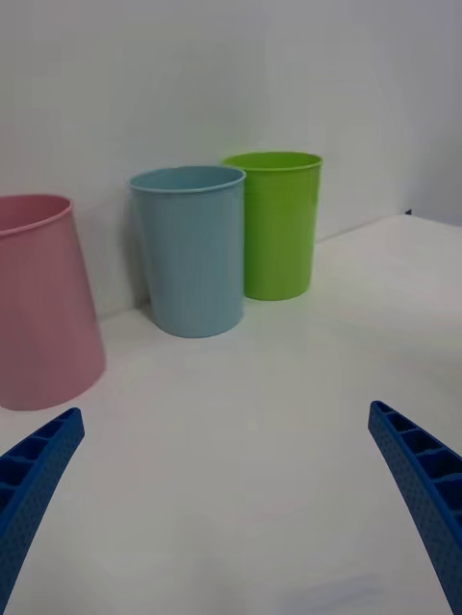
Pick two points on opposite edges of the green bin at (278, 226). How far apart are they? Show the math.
Real span: about 25.8 cm
Opposite edges: (272, 152), (272, 300)
Span in the image = 300 - 152 = 148 px
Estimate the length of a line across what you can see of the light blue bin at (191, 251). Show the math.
Real span: about 26.2 cm
Opposite edges: (187, 166), (187, 337)
Span in the image = 337 - 166 = 171 px
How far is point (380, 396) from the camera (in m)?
0.44
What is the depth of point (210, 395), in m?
0.47
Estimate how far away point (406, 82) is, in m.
0.80
